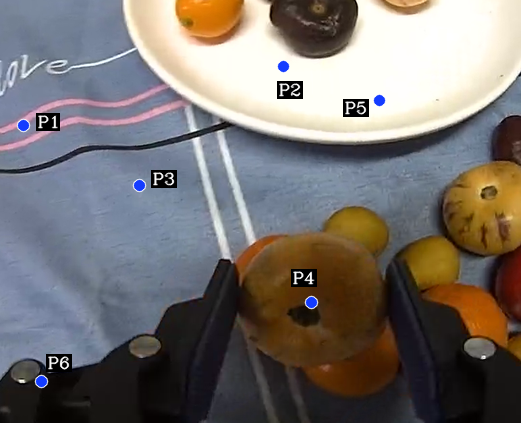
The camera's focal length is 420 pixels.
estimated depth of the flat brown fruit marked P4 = 11.3 centimeters
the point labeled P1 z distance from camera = 22.2 centimeters
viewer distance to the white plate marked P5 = 20.3 centimeters
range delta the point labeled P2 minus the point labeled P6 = 14.5 centimeters
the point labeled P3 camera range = 20.5 centimeters
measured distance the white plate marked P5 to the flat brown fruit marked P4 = 13.2 centimeters
